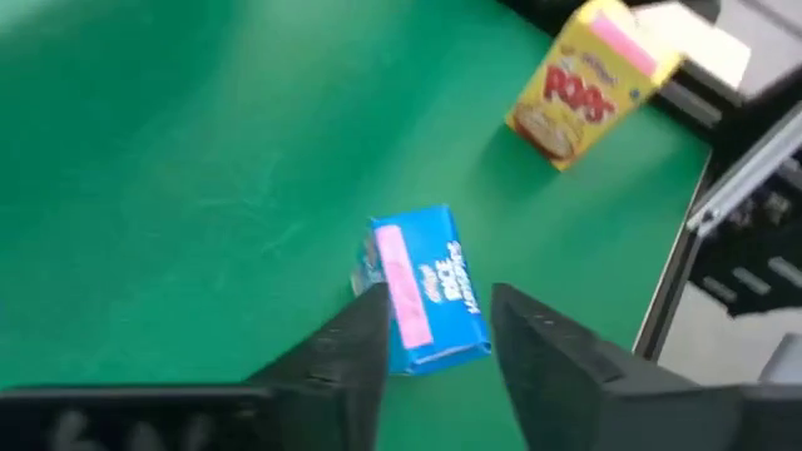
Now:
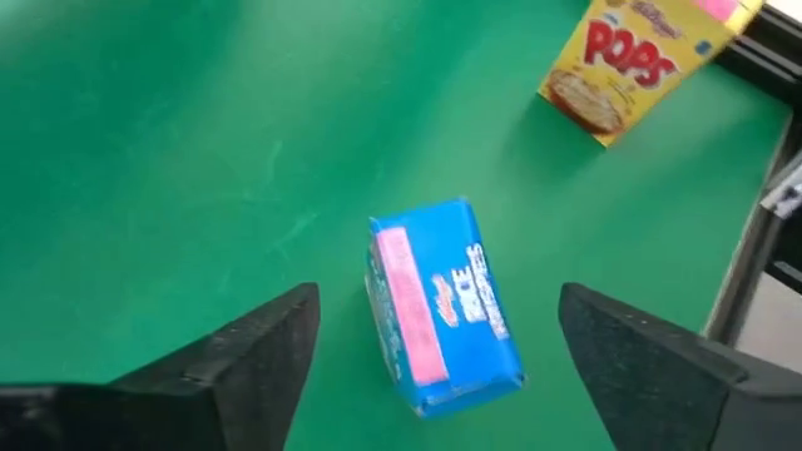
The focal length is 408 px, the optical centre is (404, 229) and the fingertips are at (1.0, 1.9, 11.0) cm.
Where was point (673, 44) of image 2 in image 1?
[612, 89]
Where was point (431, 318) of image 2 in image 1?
[420, 297]
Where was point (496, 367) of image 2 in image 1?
[469, 336]
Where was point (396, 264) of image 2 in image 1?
[392, 255]
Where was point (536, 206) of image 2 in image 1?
[502, 218]
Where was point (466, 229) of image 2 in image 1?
[447, 229]
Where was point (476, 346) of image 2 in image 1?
[454, 319]
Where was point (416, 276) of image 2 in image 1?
[408, 264]
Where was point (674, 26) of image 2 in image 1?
[612, 75]
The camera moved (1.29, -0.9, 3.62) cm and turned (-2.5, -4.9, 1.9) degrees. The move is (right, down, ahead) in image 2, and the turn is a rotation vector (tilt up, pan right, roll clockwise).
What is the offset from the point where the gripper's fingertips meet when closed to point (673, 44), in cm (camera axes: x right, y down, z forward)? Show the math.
In image 1: (612, 89)
Lens distortion: small, but there's too little parallax to triangulate reliably
Depth by eye ~ 22.8 cm
Right of the camera ~ 15.3 cm
Down from the camera ~ -10.5 cm
Offset = (right, down, depth) - fingertips = (15.3, -10.5, 22.8) - (1.0, 1.9, 11.0) = (14.3, -12.4, 11.8) cm
If I closed now, would that point be between the fingertips? no
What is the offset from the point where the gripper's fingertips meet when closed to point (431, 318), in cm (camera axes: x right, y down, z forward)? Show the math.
In image 1: (420, 297)
Lens distortion: small
With the camera's turn undone = (420, 297) rotated by (2.5, 4.9, -1.9) degrees = (457, 278)
Disparity in y = 278 - 318 = -40 px
Pixels from centre = 278 - 229 = 49 px
Depth = (focal length * move down - pixels from centre * move ahead) / disparity = (408 * (-0.9) - 49 * 3.62) / (-40) = (-367.2 - 177.38) / (-40) = -544.58 / (-40) = 13.6 cm
Right of the camera = (x - centre x) * depth / focal length = (431 - 404) * 13.6 / 408 = 0.9 cm
Down from the camera = (y - centre y) * depth / focal length = (318 - 229) * 13.6 / 408 = 3.0 cm
Offset = (right, down, depth) - fingertips = (0.9, 3.0, 13.6) - (1.0, 1.9, 11.0) = (-0.1, 1.1, 2.6) cm
If I closed now, would that point be between the fingertips? no
